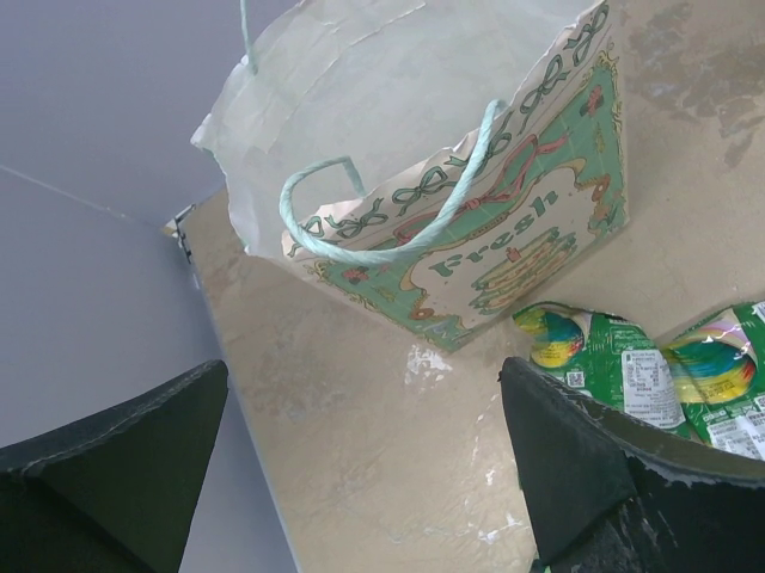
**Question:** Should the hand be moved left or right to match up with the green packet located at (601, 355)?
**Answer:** right

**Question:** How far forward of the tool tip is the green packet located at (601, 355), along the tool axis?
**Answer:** 11.6 cm

